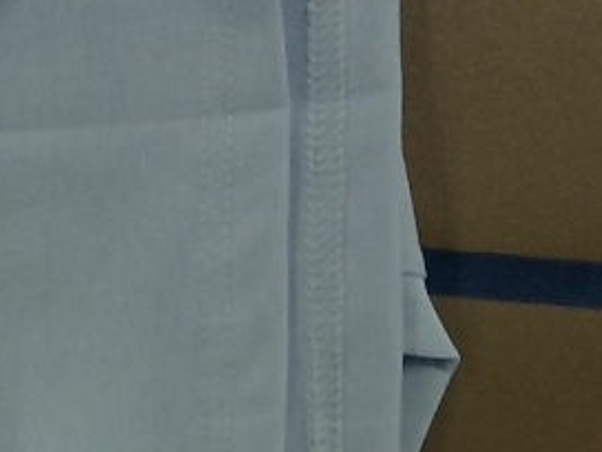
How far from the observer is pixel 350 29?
0.731 ft

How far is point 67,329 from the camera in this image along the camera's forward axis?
0.725ft

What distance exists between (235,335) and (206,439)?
0.023 m

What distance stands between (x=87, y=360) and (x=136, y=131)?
0.168 ft

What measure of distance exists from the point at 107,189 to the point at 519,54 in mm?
92

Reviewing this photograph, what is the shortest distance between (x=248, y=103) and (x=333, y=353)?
57 mm

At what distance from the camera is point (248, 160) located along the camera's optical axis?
22.1cm

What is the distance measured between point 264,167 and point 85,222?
0.041 meters

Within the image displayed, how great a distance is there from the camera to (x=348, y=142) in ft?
0.723

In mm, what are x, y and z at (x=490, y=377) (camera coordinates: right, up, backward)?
(39, -32, -218)

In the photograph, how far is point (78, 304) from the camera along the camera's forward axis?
0.221 metres

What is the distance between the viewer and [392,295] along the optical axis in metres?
0.216

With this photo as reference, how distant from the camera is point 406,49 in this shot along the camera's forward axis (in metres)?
0.223

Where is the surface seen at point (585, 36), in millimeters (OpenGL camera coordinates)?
(59, 39, -222)

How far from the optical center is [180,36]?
8.84 inches

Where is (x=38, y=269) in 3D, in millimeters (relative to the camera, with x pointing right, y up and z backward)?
(-58, -10, -222)

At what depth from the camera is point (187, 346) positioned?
0.715ft
